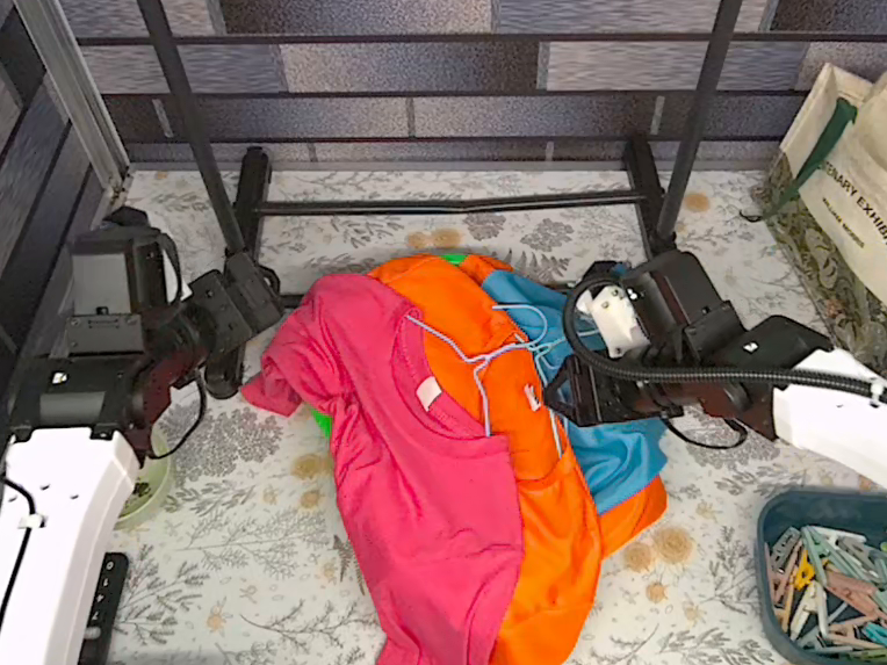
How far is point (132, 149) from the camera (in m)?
1.258
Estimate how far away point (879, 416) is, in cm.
53.5
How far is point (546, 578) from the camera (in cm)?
75.8
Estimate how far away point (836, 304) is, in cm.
106.4
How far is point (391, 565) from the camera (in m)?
0.771
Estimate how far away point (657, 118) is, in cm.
122.2
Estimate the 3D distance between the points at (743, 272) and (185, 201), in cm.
78.0
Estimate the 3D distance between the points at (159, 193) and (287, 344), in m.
0.425
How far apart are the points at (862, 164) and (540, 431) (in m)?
0.468
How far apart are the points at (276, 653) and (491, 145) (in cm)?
73.4
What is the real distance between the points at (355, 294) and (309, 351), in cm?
8.5
